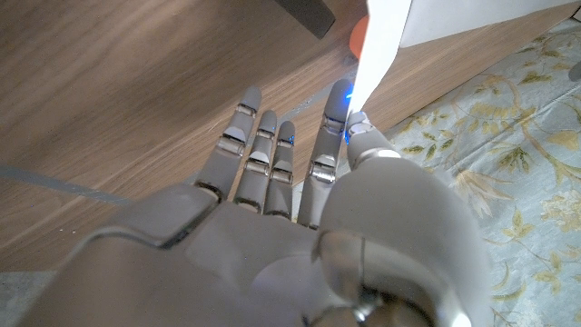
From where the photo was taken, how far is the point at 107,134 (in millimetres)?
235

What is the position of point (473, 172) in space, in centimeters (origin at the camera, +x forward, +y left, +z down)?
(44.6, -39.6, 0.3)

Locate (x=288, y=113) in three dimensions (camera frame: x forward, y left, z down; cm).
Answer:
(34.2, 1.0, -8.9)

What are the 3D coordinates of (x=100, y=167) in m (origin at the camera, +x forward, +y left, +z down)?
(0.262, 0.252, -0.004)

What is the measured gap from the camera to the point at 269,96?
0.296 meters

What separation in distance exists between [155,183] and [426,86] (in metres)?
0.590

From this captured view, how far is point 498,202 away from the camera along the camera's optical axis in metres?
0.410

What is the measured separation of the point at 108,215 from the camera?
0.334 metres

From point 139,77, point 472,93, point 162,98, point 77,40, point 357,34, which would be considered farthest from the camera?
point 472,93

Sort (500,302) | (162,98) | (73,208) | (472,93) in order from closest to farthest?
(162,98) < (73,208) < (500,302) < (472,93)

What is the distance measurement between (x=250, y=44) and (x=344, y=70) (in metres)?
0.162

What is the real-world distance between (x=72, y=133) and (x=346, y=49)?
347mm

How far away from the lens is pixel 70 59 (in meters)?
0.174

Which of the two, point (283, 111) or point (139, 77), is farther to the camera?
point (283, 111)

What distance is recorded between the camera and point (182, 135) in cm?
28.1

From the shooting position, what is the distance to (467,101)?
0.504m

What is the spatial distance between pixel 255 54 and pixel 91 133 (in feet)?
0.664

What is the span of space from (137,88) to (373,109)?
16.49 inches

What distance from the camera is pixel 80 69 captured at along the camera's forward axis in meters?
0.182

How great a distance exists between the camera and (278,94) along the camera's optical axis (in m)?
0.300

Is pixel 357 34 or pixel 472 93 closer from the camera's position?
pixel 357 34

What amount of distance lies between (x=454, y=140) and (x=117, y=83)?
0.631 metres

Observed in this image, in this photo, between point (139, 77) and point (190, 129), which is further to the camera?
point (190, 129)
